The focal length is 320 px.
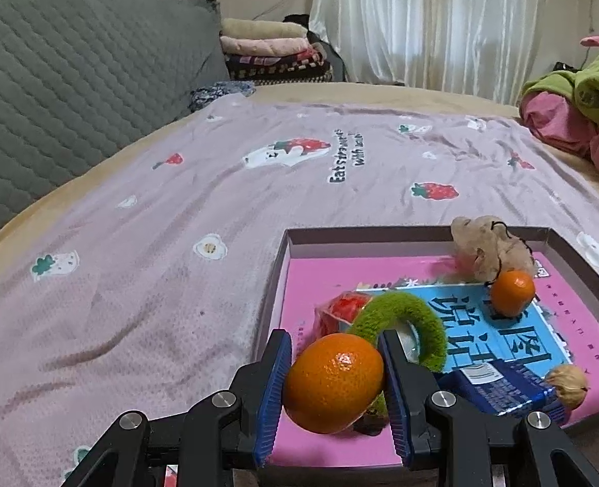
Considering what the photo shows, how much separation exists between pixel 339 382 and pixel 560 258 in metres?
0.321

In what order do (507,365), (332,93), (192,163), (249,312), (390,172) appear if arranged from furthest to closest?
1. (332,93)
2. (192,163)
3. (390,172)
4. (249,312)
5. (507,365)

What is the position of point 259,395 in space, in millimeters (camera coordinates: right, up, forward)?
(-11, -40, 77)

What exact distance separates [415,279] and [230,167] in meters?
0.352

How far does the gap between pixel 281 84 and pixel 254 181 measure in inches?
51.59

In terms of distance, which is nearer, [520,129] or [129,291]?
[129,291]

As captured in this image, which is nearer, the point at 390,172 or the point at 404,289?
the point at 404,289

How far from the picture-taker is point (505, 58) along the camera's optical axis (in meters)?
2.062

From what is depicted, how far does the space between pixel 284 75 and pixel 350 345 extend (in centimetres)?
188.9

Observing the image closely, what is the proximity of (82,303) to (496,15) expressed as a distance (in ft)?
10.523

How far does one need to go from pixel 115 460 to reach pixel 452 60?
2.969 m

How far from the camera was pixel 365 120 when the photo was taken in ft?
2.382

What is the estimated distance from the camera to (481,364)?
0.156m

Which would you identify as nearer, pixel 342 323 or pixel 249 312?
pixel 342 323

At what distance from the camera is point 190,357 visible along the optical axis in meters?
0.222

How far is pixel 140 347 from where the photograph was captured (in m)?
0.229

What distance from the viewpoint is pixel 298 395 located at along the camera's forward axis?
3.62 inches

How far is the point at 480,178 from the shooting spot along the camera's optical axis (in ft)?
1.544

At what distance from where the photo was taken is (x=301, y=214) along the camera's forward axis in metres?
0.388

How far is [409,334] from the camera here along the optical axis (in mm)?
175

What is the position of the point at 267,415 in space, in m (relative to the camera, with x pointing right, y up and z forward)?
(-0.009, -0.044, 0.074)

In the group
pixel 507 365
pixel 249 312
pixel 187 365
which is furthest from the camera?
pixel 249 312

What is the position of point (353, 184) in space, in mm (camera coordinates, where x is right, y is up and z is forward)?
(77, 86, 451)
